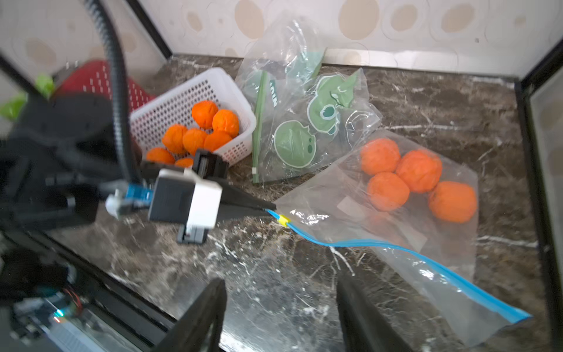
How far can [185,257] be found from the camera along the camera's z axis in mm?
426

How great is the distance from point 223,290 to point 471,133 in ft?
1.867

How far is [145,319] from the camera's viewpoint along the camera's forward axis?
386 mm

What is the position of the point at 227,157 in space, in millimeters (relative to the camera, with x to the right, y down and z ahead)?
(-122, -37, 450)

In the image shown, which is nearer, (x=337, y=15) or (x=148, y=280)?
(x=148, y=280)

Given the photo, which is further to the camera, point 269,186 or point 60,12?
point 60,12

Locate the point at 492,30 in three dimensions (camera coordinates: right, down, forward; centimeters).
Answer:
(48.4, -30.8, 44.8)

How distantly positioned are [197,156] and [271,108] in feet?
0.957

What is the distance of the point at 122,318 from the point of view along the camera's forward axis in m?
0.396

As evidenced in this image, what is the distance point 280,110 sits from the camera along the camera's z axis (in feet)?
1.515

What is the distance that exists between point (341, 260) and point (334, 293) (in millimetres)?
54

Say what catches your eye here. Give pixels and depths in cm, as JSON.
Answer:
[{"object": "counter", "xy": [274, 268], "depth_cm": 38.3}, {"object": "oranges", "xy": [419, 171], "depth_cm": 35.2}]

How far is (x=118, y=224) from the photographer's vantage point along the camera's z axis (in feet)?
1.628

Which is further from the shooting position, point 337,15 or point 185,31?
point 185,31

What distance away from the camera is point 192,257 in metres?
0.423

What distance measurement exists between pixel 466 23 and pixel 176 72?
881 mm

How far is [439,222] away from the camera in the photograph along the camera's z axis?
1.190 ft

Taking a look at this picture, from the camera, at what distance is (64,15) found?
57.4 cm
